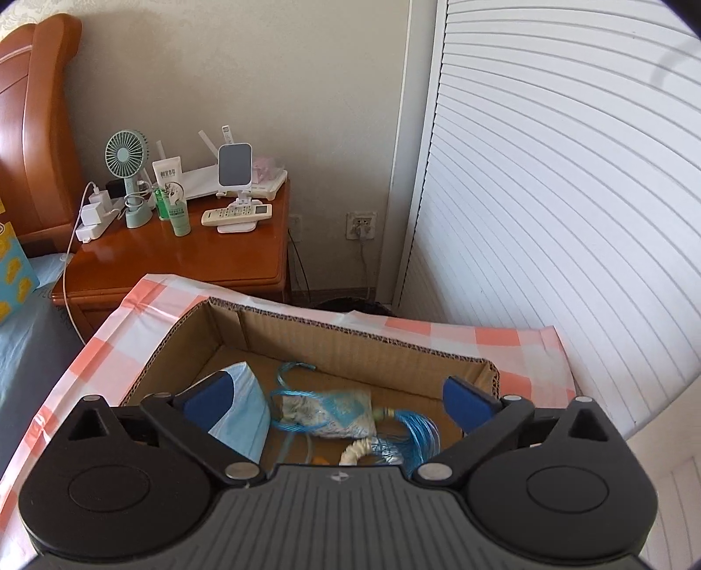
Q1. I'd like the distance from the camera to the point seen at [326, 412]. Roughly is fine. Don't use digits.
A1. twenty-four centimetres

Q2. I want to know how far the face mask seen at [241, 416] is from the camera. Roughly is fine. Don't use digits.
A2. twenty-two centimetres

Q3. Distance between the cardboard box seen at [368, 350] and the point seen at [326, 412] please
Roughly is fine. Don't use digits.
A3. six centimetres

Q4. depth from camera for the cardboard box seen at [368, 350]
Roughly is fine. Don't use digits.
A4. twenty-five centimetres

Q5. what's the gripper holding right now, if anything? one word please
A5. nothing

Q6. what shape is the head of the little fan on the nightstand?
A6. it's round.

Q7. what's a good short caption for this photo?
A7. gripper over an open cardboard box

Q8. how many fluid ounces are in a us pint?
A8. there are 16 fluid ounces in a us pint.

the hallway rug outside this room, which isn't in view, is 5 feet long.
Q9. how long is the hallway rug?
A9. 5 feet

